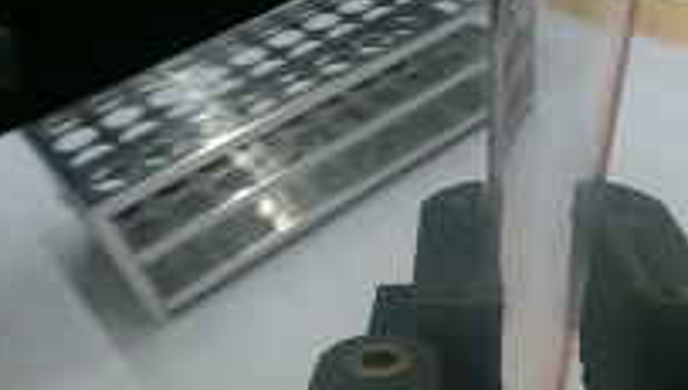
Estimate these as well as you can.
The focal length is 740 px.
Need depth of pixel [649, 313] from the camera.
7.2 cm

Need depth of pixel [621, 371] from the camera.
7.8 cm

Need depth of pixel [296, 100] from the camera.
35.9 cm

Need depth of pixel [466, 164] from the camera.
40.8 cm

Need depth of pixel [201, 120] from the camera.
36.3 cm

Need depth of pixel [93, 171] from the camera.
35.1 cm

